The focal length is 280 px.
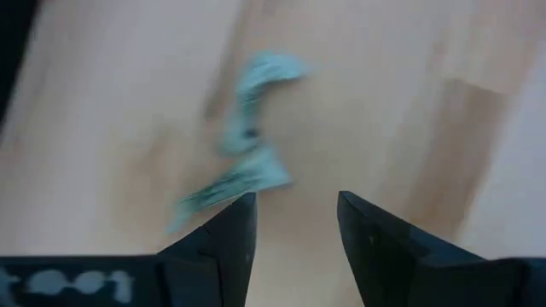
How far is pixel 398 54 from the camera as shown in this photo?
12.4cm

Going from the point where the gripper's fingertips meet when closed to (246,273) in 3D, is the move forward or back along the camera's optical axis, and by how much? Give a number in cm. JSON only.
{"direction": "back", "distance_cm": 2.6}

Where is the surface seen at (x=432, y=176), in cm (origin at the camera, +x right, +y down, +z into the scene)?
(7.2, 0.9, 12.5)

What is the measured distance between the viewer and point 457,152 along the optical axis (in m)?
0.124

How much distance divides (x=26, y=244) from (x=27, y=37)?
0.339 feet

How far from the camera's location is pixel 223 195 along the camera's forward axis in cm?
13.1

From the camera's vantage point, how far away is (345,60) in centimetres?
12.6

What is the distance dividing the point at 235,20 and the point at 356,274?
11.8 cm

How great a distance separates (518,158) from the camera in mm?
122

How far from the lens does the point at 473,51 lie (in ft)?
0.401

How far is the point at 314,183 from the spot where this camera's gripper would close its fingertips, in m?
0.022

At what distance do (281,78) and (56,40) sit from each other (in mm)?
113

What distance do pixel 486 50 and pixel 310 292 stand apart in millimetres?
137

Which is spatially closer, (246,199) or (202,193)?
(246,199)

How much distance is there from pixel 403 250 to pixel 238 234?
0.040 metres

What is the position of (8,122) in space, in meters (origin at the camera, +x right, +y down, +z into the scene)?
(-0.134, -0.017, 0.138)

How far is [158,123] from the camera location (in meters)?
0.133

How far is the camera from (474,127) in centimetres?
12.3

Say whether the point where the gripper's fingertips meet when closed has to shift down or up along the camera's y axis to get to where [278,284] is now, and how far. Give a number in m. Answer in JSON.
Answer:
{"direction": "down", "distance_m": 0.042}

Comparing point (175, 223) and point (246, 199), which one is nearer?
point (246, 199)

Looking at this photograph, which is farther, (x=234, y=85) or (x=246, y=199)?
(x=234, y=85)

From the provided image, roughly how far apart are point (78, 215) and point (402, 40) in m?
0.177

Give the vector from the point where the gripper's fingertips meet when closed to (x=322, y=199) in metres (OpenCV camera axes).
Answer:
(0.012, 0.001, 0.019)

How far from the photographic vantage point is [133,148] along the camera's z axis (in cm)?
13.4

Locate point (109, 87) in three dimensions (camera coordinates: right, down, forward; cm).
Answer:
(-8.1, -3.4, 13.4)
